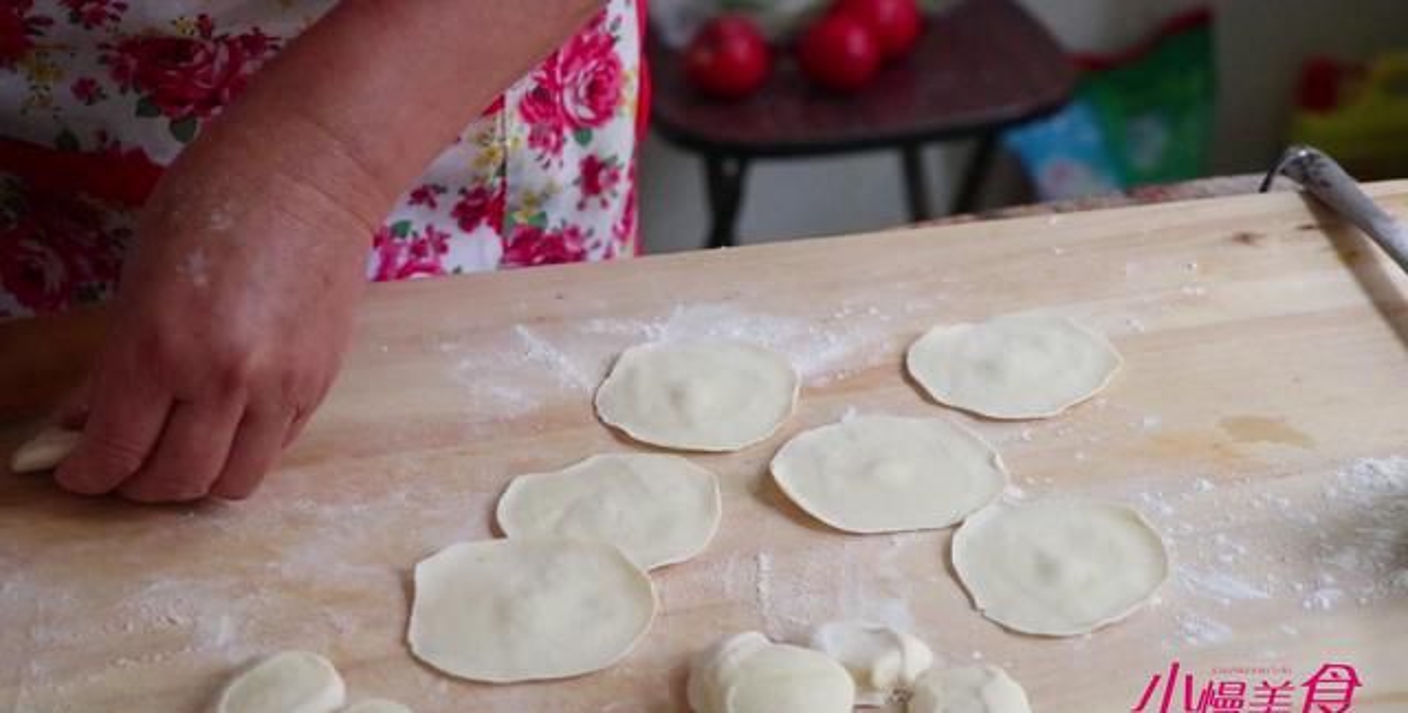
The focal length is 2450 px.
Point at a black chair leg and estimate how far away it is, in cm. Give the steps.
Position in the image: (724, 196)
Opposite edges: (722, 245), (727, 157)
Span in the image = sqrt((727 - 722)^2 + (245 - 157)^2) = 88 px
Real span: about 7.9 cm
Depth = focal length * real span / span in the image = 2450 * 7.9 / 88 = 219.9 cm
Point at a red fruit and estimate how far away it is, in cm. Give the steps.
Position in the image: (729, 58)
Opposite edges: (685, 69), (766, 47)
Span in the image = sqrt((766 - 685)^2 + (69 - 47)^2) = 84 px
Real span: about 7.3 cm
Depth = focal length * real span / span in the image = 2450 * 7.3 / 84 = 212.9 cm
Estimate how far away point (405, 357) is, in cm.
128.7
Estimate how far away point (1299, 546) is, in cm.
116.2
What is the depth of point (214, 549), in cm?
116.8
